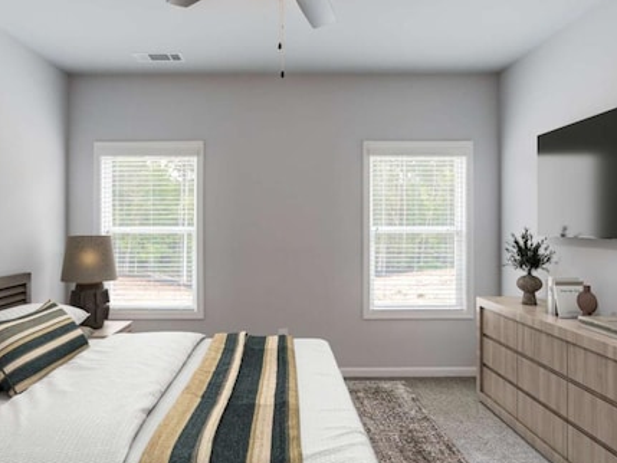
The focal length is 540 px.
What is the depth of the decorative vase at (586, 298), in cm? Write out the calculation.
Edge pixels: (582, 285), (592, 315)
Actual size ≈ 18.8 cm
Size in the image = √((592 − 582)² + (315 − 285)²) = 32 px
Distance from the camera = focal length × actual size ÷ size in the image = 540 × 18.8 ÷ 32 = 317.2 cm
